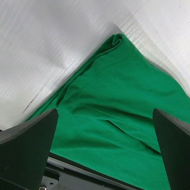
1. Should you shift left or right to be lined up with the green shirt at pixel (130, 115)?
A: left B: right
B
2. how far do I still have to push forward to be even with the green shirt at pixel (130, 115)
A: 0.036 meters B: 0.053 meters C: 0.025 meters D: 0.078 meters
A
